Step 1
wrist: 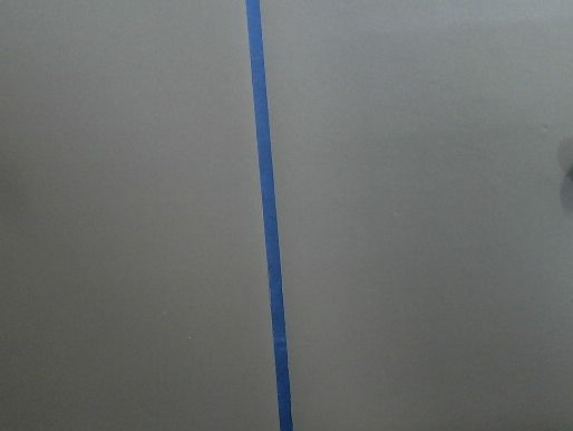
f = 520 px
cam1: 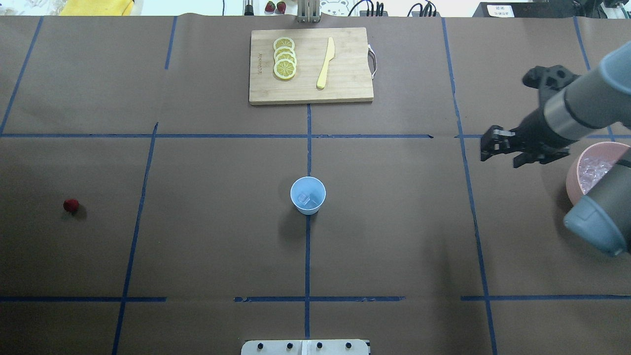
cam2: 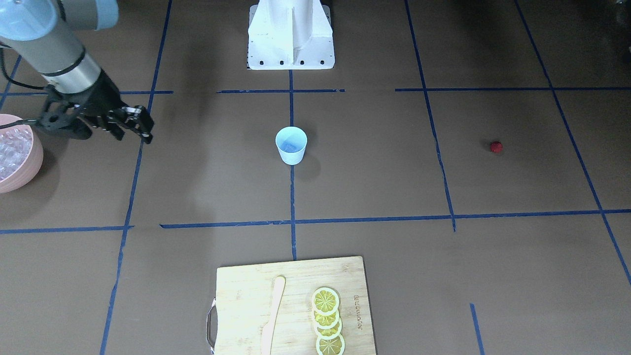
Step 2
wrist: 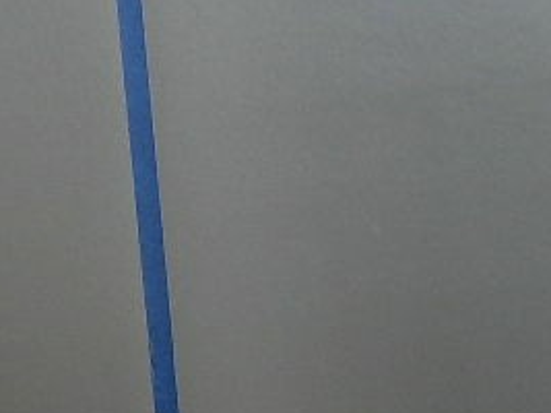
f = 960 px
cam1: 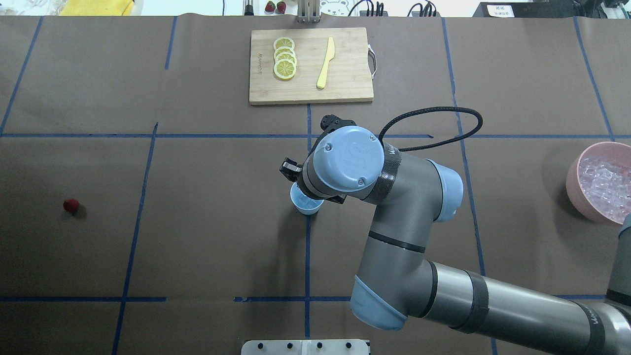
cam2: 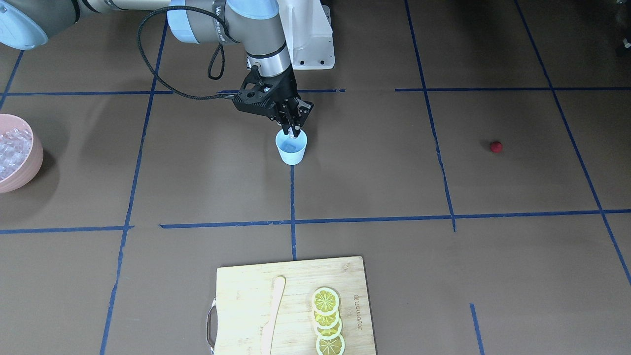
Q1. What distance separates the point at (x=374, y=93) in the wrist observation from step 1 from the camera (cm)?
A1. 37.3 centimeters

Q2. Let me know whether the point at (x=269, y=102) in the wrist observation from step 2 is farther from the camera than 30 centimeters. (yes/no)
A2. yes

